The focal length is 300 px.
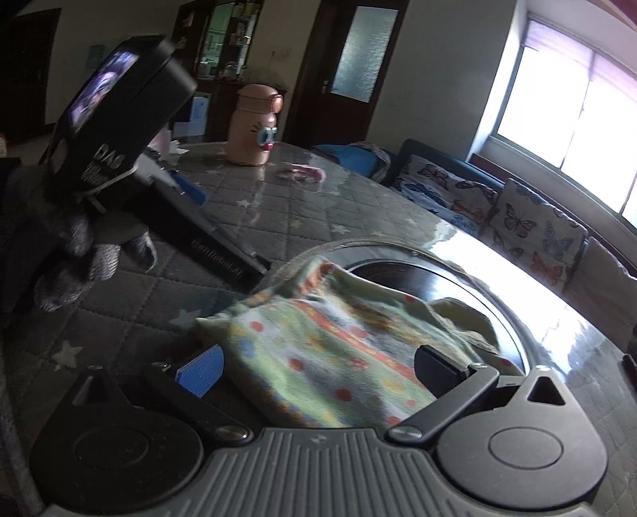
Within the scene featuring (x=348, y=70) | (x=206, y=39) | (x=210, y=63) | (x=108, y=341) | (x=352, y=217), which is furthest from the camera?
(x=210, y=63)

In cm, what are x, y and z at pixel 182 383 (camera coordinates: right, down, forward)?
(-4.7, 3.8, 9.0)

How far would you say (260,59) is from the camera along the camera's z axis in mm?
2370

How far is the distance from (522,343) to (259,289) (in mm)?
302

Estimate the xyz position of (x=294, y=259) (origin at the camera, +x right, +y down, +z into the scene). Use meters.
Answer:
(-0.024, -0.016, 0.298)

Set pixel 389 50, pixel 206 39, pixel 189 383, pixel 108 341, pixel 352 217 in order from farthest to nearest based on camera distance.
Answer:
pixel 206 39, pixel 389 50, pixel 352 217, pixel 108 341, pixel 189 383

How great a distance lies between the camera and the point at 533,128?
179.9 centimetres

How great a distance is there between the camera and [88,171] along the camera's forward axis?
0.097 meters

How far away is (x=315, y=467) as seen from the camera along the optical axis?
0.154ft

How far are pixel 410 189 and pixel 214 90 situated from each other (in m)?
1.841

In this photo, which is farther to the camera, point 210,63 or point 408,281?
point 210,63

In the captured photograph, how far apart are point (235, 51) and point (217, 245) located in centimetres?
373.4

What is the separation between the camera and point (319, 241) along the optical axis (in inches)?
13.41

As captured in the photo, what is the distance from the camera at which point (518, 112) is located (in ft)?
6.005

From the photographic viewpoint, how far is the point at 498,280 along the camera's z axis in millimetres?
402

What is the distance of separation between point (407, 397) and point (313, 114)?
2.856 metres

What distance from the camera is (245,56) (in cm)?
259.7

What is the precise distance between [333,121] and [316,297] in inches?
102.73

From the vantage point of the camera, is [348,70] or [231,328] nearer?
[231,328]

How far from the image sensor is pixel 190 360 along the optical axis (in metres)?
0.100

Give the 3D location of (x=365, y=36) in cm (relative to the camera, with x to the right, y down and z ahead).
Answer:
(42.3, -217.1, 200.9)

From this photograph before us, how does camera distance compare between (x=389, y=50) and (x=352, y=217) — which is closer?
(x=352, y=217)

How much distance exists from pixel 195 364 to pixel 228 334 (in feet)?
0.232
